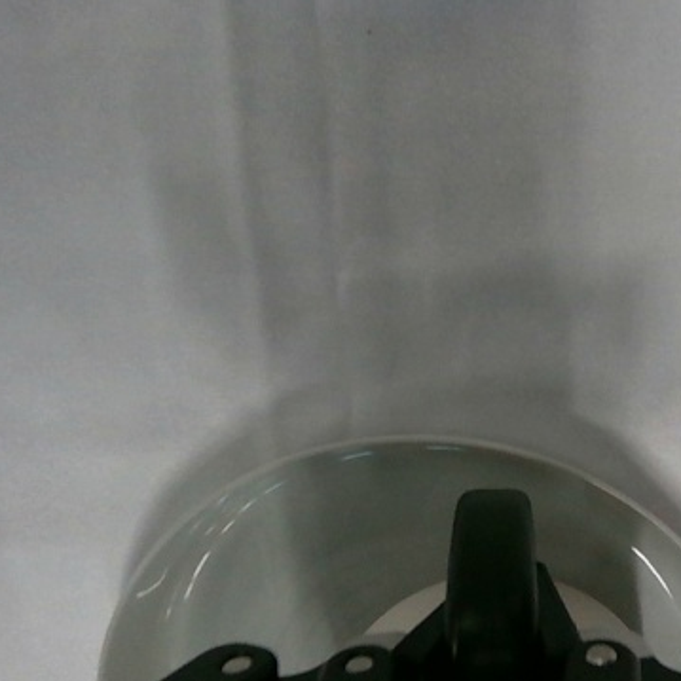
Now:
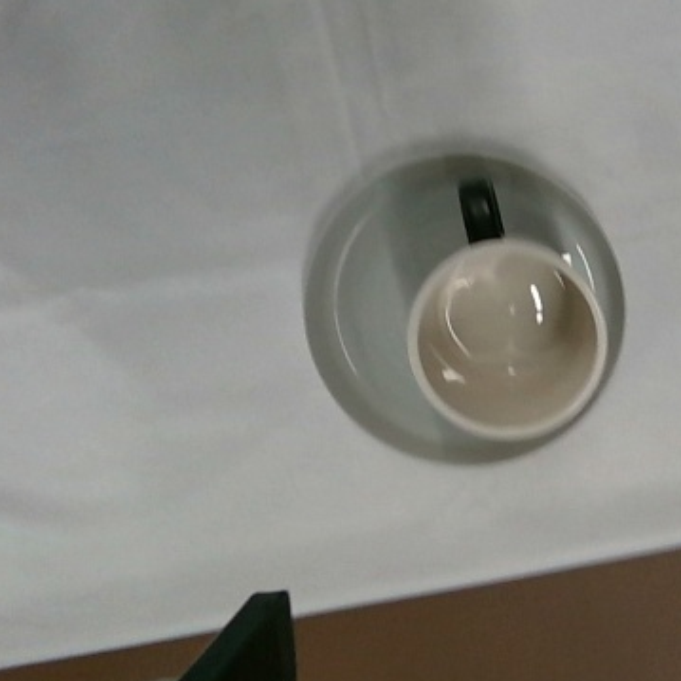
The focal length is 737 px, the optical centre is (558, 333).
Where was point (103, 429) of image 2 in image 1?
out of view
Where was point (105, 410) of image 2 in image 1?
out of view
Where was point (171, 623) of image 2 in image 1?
out of view
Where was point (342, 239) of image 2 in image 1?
[208, 544]
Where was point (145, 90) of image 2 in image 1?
out of view
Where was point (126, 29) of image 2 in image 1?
out of view
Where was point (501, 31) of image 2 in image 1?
[617, 187]
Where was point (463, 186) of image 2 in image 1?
[476, 491]
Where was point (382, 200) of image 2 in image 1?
[303, 480]
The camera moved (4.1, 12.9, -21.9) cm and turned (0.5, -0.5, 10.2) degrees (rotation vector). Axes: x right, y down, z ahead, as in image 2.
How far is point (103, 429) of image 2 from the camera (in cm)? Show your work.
Same point in image 1: out of view, so can't triangulate
Estimated depth ≈ 44.8 cm
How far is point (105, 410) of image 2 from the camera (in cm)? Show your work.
Same point in image 1: out of view, so can't triangulate
Estimated depth ≈ 44.5 cm
